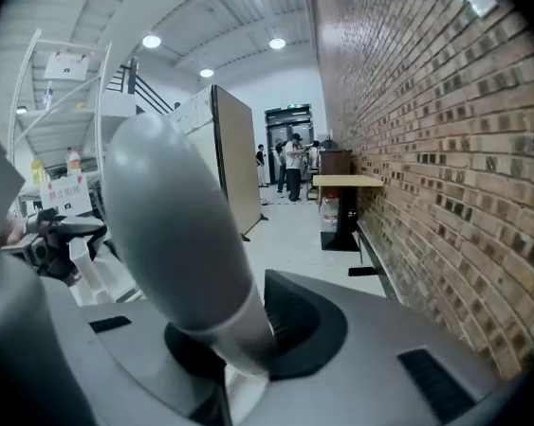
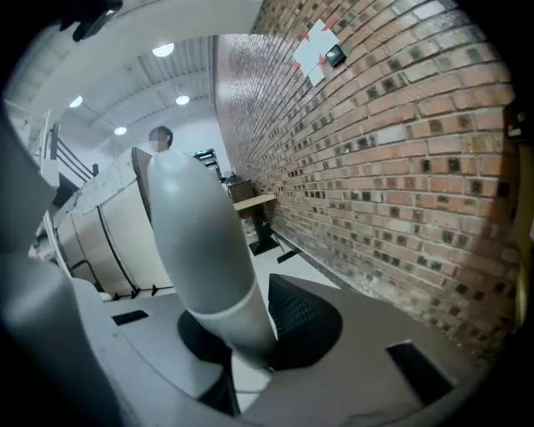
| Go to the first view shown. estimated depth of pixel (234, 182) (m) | 1.54 |
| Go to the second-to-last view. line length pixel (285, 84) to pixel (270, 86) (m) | 0.57 |
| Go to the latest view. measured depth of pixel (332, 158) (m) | 0.58 |
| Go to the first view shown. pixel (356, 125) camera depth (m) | 1.44 |
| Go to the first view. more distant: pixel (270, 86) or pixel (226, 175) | pixel (270, 86) |
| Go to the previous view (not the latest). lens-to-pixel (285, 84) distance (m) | 4.30 |
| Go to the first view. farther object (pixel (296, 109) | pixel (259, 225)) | pixel (296, 109) |
